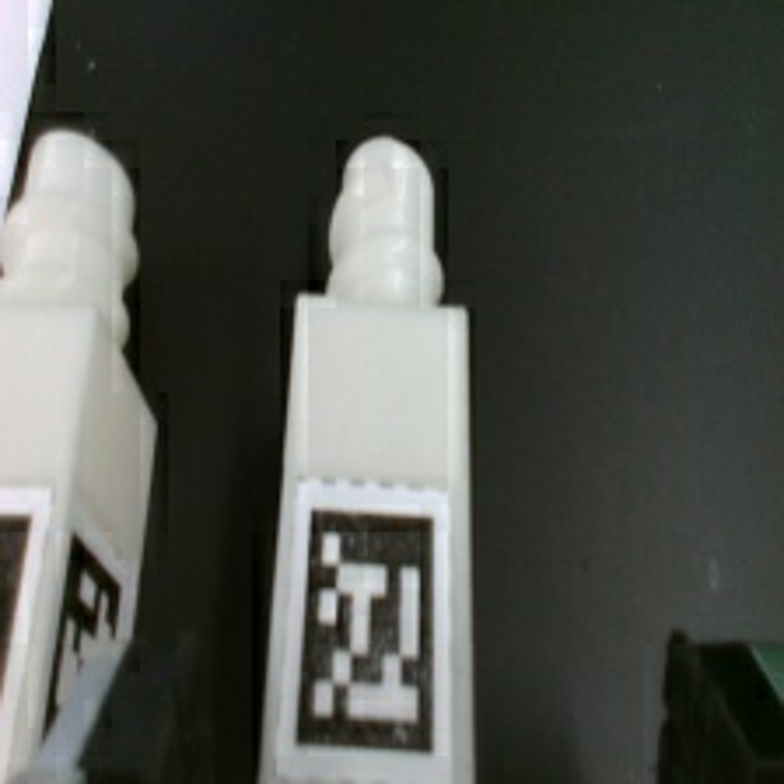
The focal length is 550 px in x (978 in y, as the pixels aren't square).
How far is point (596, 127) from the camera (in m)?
0.146
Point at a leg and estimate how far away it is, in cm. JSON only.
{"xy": [379, 456], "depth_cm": 8.8}
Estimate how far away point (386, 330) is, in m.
0.094
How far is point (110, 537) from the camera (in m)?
0.099
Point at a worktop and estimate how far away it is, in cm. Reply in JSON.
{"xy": [596, 316], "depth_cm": 13.2}
